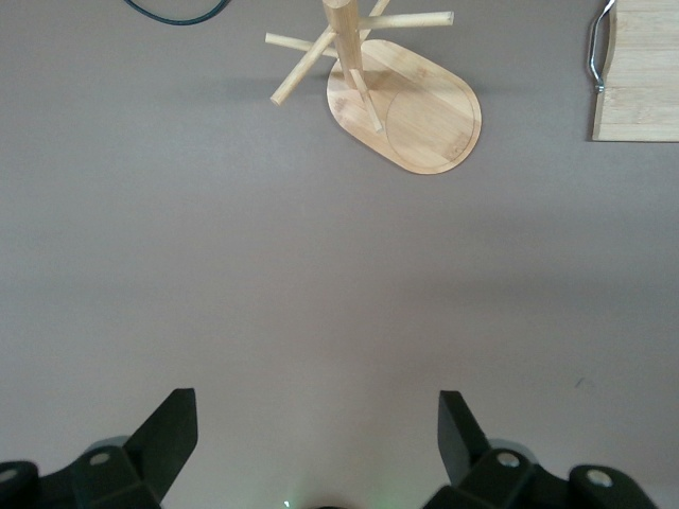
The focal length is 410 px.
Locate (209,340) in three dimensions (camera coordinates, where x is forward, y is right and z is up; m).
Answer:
(0.650, -0.211, -0.130)

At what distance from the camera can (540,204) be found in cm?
57.8

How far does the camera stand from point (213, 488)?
2.324ft

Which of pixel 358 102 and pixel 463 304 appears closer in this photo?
pixel 358 102

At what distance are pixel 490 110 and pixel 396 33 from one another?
0.538 feet

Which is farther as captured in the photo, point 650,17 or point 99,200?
point 99,200

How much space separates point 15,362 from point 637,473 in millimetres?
1028

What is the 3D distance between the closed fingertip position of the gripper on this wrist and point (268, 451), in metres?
0.593

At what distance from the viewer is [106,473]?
3.88 inches

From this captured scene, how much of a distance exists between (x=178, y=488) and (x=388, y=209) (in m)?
0.602

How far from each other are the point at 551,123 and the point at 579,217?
13.8 centimetres

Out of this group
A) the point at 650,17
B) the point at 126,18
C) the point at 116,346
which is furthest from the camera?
the point at 116,346

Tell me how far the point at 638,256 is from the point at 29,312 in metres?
0.936

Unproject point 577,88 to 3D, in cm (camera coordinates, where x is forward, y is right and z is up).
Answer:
(54.5, 31.4, 22.8)

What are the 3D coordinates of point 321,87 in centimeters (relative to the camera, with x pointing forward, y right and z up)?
(56.5, -2.9, 23.7)

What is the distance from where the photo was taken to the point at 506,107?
21.85 inches

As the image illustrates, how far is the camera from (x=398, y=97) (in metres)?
0.551

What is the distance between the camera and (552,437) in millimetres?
648

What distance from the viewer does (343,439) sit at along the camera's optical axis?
67.2cm

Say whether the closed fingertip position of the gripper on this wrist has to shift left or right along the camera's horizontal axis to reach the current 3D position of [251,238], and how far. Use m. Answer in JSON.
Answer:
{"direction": "left", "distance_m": 0.125}

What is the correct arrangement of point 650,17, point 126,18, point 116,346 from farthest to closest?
1. point 116,346
2. point 126,18
3. point 650,17

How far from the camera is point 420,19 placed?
0.313 meters

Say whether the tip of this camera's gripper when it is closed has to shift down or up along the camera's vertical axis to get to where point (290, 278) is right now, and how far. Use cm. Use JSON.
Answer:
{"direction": "up", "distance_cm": 3.3}

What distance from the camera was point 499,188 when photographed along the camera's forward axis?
1.892 feet

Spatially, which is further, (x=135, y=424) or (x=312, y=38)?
(x=135, y=424)

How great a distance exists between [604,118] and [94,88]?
701 mm

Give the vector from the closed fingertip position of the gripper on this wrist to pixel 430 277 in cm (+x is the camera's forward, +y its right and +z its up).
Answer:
(44.4, 13.9, 3.5)
